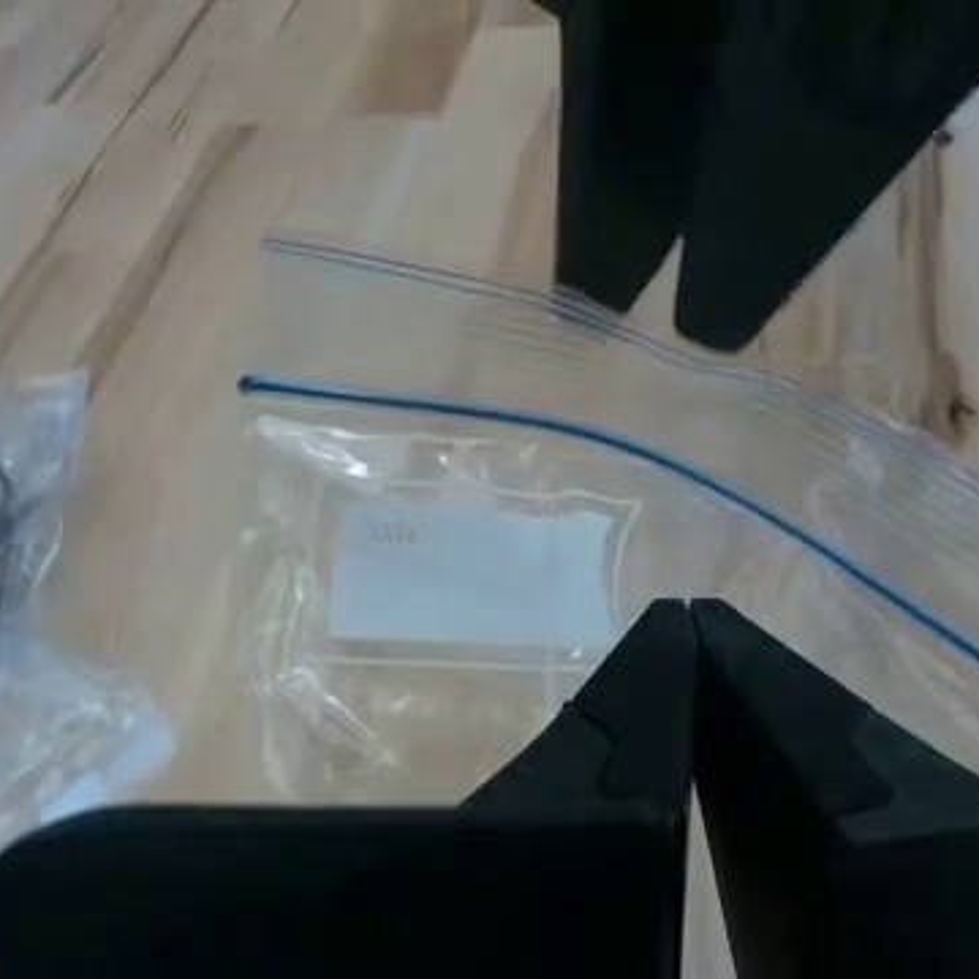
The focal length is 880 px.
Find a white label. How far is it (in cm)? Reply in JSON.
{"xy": [466, 575], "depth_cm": 21.5}
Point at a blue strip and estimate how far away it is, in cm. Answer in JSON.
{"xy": [254, 384], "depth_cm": 25.7}
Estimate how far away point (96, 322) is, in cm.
28.2
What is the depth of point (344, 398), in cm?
25.0
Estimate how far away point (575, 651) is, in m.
0.201
